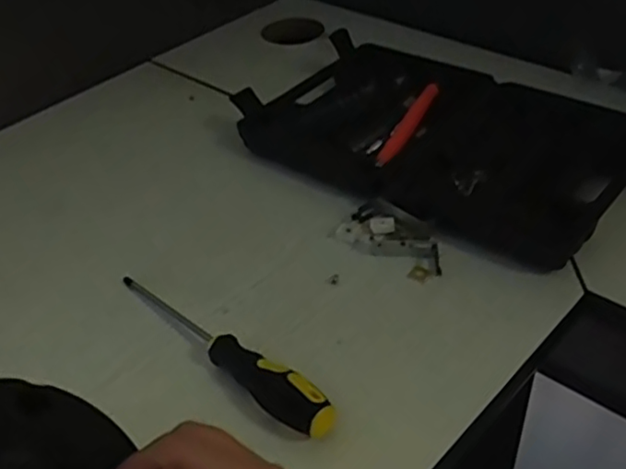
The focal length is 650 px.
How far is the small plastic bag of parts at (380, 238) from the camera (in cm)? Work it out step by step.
Opposite edges: (334, 230), (442, 273)
Physical size ≈ 9.1 cm
Size in the image = √((442 - 334)² + (273 - 230)²) = 116 px
Distance from the camera = focal length · physical size / size in the image = 650 · 9.1 / 116 = 51.0 cm
